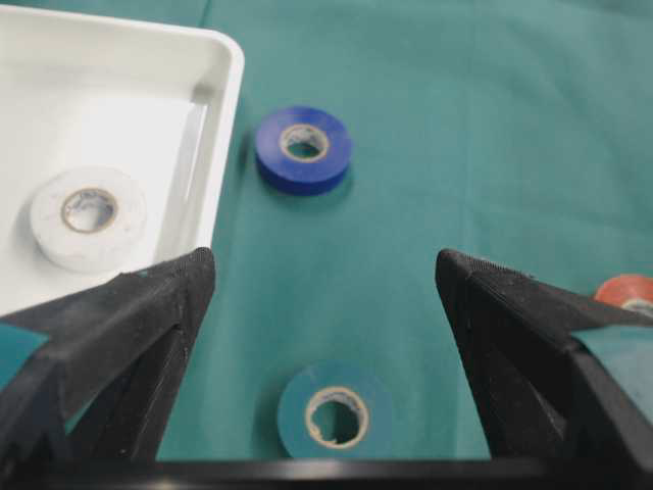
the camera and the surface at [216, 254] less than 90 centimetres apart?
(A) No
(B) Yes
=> B
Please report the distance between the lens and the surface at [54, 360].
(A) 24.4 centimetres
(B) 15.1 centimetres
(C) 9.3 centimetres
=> C
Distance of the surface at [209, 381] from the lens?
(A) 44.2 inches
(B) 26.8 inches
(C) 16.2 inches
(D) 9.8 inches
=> C
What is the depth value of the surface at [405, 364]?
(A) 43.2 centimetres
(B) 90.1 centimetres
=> A
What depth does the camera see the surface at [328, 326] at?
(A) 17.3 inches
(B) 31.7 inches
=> A
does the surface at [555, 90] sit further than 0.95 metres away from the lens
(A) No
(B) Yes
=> A
